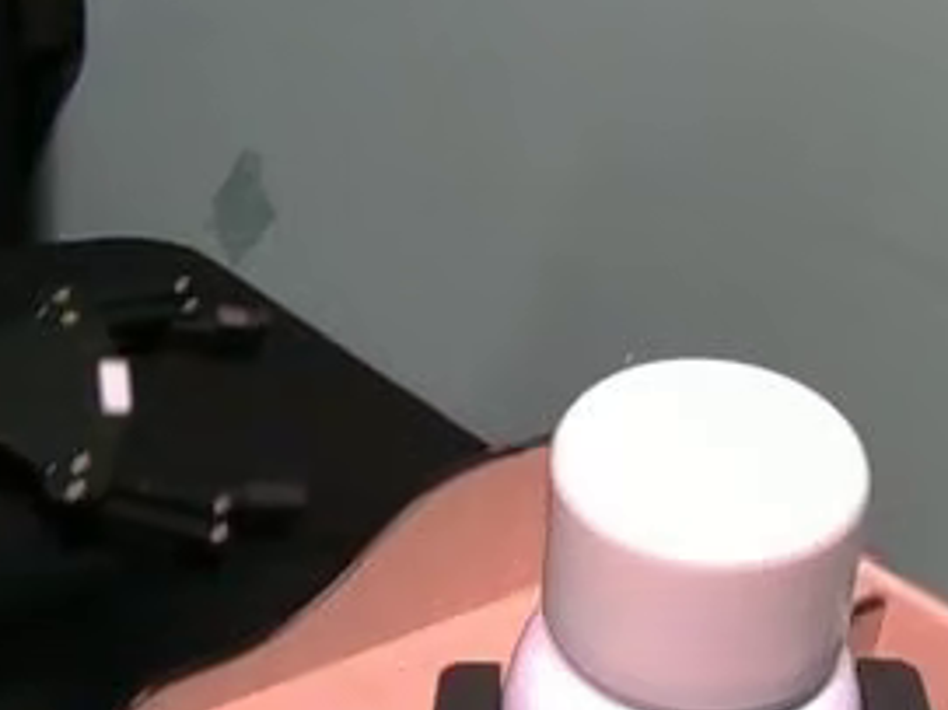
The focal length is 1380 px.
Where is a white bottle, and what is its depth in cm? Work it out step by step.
Pixel: (680, 680)
Edges: (505, 685), (855, 695)
Span in pixels = sqrt((855 - 505)^2 + (695 - 685)^2) = 350 px
Real span: about 3.7 cm
Distance from the camera = focal length * real span / span in pixels = 1380 * 3.7 / 350 = 14.6 cm
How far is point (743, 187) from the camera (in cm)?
60.5
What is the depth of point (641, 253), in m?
0.652
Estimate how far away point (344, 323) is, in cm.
82.6
